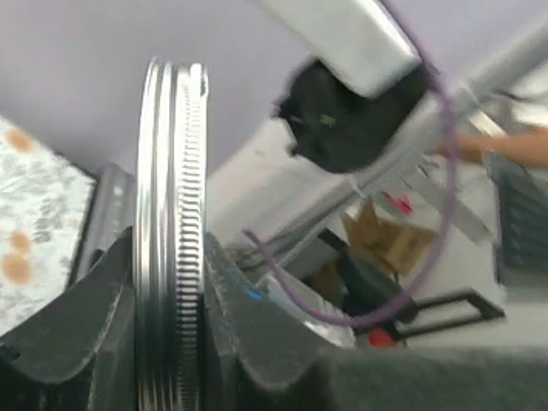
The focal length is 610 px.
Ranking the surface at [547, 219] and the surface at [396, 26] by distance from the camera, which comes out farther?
the surface at [547, 219]
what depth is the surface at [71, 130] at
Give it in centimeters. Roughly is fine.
86 centimeters
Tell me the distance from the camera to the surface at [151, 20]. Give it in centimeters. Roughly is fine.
78 centimeters
